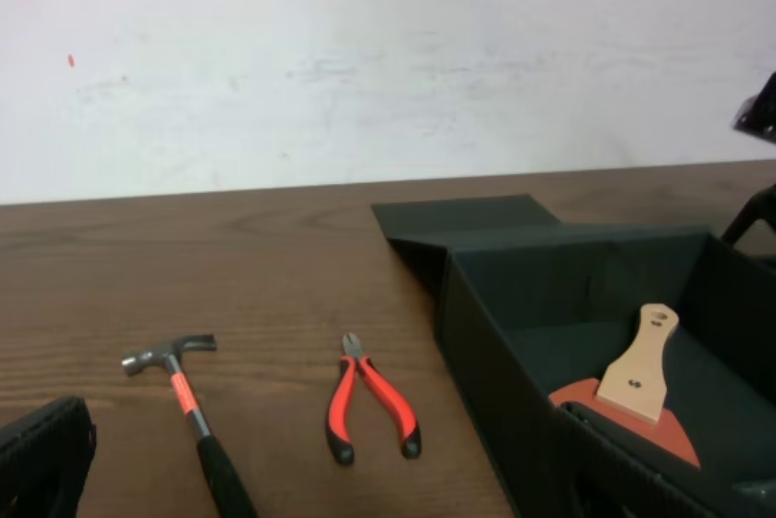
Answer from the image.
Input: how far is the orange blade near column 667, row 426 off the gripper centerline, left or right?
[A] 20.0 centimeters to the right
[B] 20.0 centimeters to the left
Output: [A] 20.0 centimeters to the right
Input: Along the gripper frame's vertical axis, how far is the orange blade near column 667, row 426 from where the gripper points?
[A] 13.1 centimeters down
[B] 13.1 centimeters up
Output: [A] 13.1 centimeters down
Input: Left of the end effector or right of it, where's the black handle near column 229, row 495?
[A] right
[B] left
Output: [B] left
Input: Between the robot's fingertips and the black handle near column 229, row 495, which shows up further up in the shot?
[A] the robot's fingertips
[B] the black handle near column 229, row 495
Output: [A] the robot's fingertips
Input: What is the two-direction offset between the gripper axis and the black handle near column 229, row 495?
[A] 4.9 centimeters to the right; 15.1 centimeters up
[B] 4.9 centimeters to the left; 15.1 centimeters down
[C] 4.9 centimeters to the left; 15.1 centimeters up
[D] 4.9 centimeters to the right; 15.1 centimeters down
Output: [B] 4.9 centimeters to the left; 15.1 centimeters down
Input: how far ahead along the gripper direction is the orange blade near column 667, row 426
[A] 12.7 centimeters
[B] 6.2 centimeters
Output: [A] 12.7 centimeters
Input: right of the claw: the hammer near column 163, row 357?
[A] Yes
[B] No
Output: [B] No
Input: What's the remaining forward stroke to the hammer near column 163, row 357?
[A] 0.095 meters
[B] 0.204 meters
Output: [B] 0.204 meters
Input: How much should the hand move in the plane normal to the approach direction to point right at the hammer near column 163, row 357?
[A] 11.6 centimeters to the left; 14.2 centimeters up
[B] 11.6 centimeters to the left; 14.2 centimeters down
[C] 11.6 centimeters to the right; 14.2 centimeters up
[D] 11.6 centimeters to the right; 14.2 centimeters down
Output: [B] 11.6 centimeters to the left; 14.2 centimeters down
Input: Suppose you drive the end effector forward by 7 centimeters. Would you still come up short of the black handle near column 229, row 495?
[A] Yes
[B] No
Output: [A] Yes
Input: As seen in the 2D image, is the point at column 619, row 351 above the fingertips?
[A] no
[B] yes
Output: [B] yes
